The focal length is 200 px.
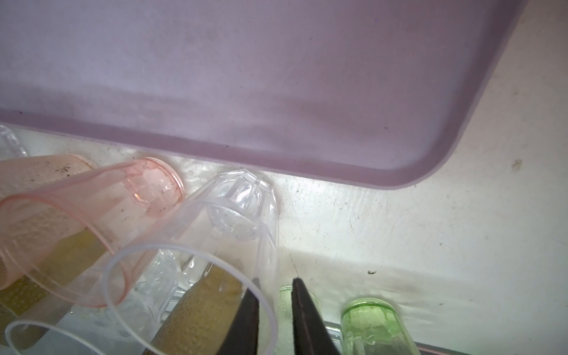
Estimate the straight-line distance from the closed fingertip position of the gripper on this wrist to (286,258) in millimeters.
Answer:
97

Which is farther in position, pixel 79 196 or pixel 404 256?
pixel 404 256

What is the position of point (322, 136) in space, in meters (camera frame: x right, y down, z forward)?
(0.033, -0.026, 0.134)

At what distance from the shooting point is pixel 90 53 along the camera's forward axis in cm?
13.3

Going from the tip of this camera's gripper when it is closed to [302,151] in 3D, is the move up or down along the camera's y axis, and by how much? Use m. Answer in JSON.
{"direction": "up", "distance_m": 0.067}

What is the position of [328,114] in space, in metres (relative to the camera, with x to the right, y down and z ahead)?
(0.036, -0.038, 0.128)

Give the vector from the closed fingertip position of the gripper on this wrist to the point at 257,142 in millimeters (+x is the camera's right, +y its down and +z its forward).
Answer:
(-10, -73, 48)

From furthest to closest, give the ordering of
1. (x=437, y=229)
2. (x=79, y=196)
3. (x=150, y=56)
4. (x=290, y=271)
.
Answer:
1. (x=290, y=271)
2. (x=437, y=229)
3. (x=150, y=56)
4. (x=79, y=196)

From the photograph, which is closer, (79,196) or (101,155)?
(79,196)

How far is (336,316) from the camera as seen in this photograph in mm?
210

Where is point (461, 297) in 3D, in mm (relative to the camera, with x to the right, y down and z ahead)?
(167, 99, 175)

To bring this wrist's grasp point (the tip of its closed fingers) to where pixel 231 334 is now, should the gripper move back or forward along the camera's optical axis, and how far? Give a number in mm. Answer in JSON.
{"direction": "back", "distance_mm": 31}

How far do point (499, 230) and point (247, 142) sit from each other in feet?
0.636

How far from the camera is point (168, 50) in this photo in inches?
4.95

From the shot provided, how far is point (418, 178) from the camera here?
0.125m

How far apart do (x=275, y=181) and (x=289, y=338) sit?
0.188 meters

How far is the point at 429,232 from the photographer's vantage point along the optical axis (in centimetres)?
15.4

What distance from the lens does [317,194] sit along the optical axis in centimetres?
15.6

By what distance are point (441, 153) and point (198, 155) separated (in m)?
0.158

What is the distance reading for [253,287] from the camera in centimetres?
7.9

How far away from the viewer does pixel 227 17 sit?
0.115 metres

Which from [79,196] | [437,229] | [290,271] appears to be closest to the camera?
[79,196]

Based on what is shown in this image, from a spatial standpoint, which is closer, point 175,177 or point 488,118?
point 488,118

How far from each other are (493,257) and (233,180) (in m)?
0.210

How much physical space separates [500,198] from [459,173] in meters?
0.034

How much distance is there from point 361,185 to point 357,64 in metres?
0.069

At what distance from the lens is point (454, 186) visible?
0.450 feet
